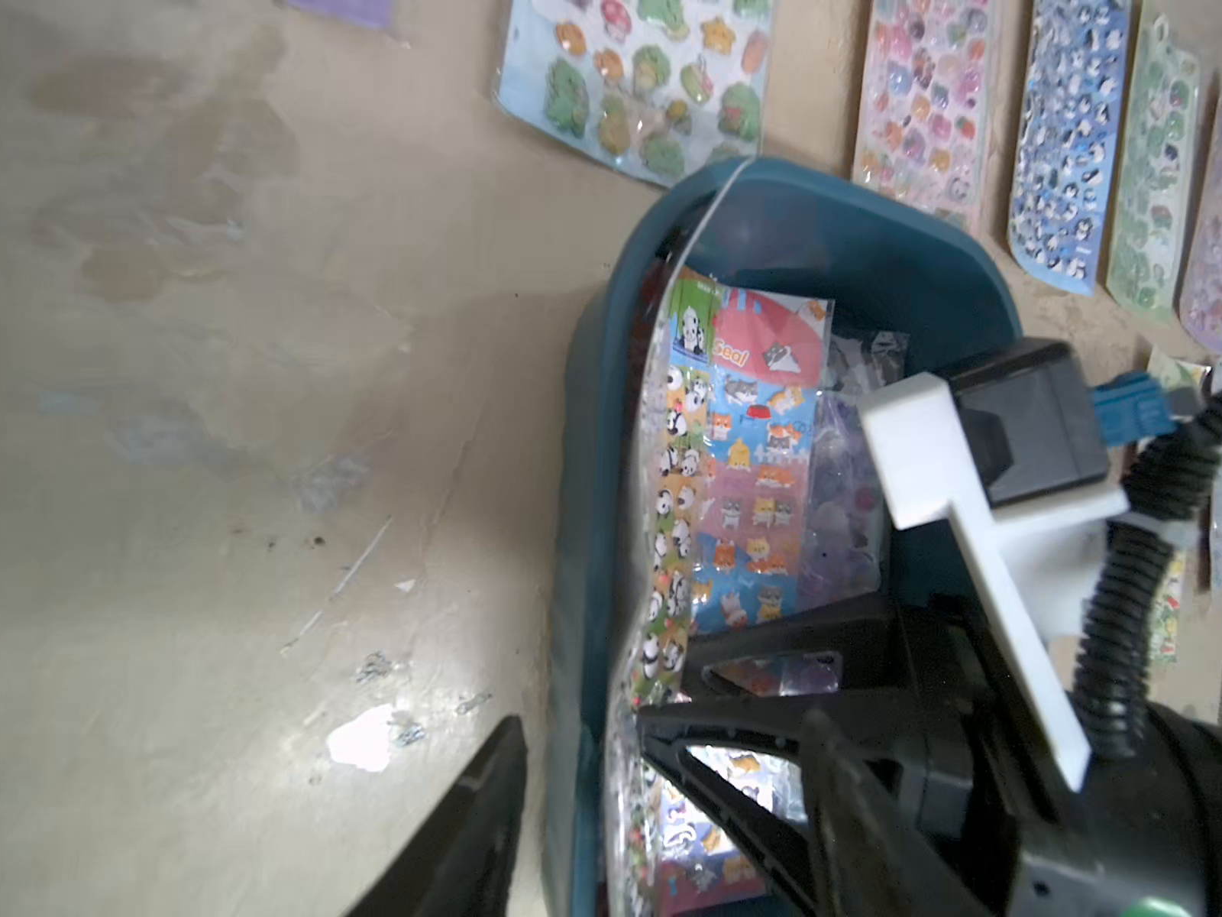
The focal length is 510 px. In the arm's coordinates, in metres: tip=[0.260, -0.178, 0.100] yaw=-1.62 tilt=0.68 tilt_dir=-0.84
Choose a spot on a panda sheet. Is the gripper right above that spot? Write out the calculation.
Panda sheet: pixel (677, 493)
Going straight down, the gripper lands at: (541, 607)
Gap right in the image ≈ 0.045 m
Gap up in the image ≈ 0.033 m
Image right, in the arm's axes = (cos(yaw), sin(yaw)) = (cos(-1.62), sin(-1.62)) = (-0.049, -0.999)
Image up, in the arm's axes = (-sin(yaw), cos(yaw)) = (0.999, -0.049)
Move = gap right * image right + gap up * image up = 0.045 * (-0.049, -0.999) + 0.033 * (0.999, -0.049) = (0.031, -0.047) m
Target = tip + move = (0.260, -0.178) + (0.031, -0.047) = (0.291, -0.225) m
Distance to move = sqrt(0.031^2 + (-0.047)^2) = 0.056 m
Lined up (within 0.02 m)? 0.056 >= 0.02, so no
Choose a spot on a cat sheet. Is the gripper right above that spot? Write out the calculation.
Cat sheet: pixel (758, 477)
Going straight down, the gripper lands at: (541, 607)
Gap right in the image ≈ 0.080 m
Gap up in the image ≈ 0.037 m
Image right, in the arm's axes = (cos(yaw), sin(yaw)) = (cos(-1.62), sin(-1.62)) = (-0.049, -0.999)
Image up, in the arm's axes = (-sin(yaw), cos(yaw)) = (0.999, -0.049)
Move = gap right * image right + gap up * image up = 0.080 * (-0.049, -0.999) + 0.037 * (0.999, -0.049) = (0.033, -0.082) m
Target = tip + move = (0.260, -0.178) + (0.033, -0.082) = (0.293, -0.260) m
Distance to move = sqrt(0.033^2 + (-0.082)^2) = 0.088 m
Lined up (within 0.02 m)? 0.088 >= 0.02, so no
